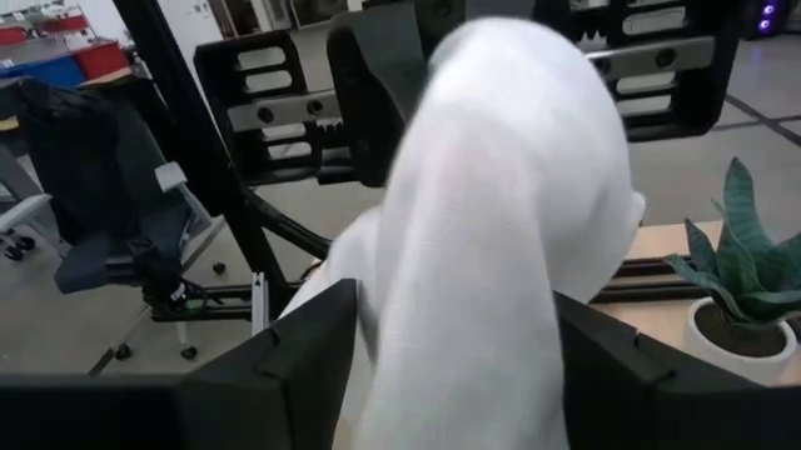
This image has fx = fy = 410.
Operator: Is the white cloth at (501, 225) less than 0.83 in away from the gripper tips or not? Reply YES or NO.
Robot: NO
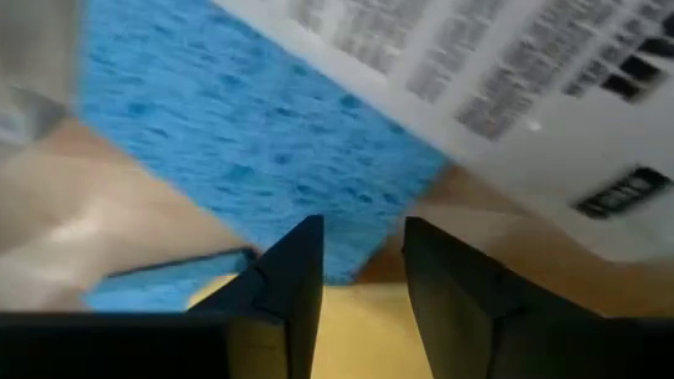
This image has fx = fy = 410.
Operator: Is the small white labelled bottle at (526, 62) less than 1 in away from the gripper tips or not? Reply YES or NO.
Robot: NO
